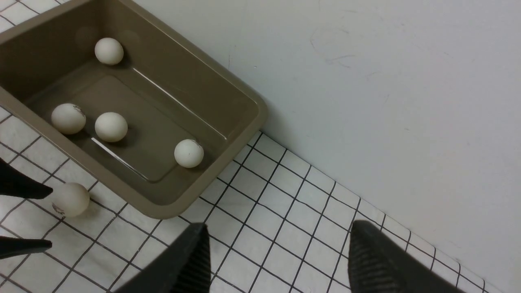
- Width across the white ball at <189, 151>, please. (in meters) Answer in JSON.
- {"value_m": 0.039}
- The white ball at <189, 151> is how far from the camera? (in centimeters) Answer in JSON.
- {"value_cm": 49.5}
